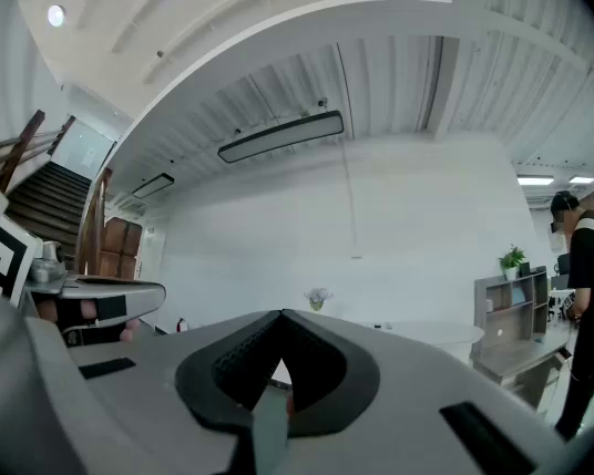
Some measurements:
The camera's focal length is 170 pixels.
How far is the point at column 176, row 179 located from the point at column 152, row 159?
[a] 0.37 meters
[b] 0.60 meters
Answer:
b
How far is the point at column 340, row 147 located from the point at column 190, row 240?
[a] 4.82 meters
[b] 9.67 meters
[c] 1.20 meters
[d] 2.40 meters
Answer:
d
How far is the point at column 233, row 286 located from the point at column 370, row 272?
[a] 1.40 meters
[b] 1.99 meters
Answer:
a
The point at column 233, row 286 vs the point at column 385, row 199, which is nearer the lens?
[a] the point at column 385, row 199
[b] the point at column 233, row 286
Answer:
a
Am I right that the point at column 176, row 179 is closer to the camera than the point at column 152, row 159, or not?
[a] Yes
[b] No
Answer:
b
